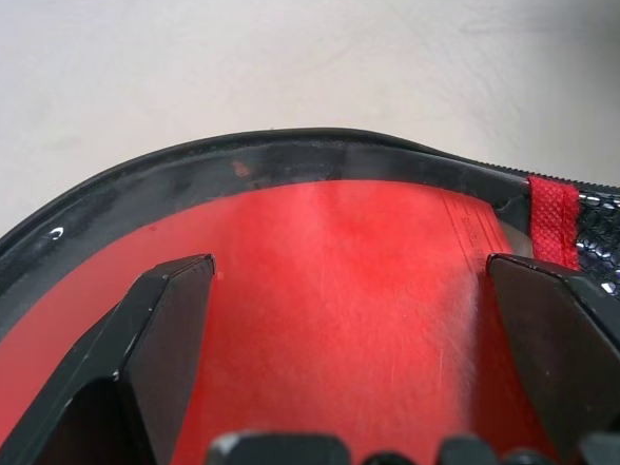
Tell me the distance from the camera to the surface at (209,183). 12.1 cm
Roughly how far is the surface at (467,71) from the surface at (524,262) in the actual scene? 11.1 cm
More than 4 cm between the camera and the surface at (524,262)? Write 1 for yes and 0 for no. 1
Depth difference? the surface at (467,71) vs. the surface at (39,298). 6.1 cm
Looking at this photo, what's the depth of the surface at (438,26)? 19.4 cm
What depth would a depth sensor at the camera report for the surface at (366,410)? 9.1 cm
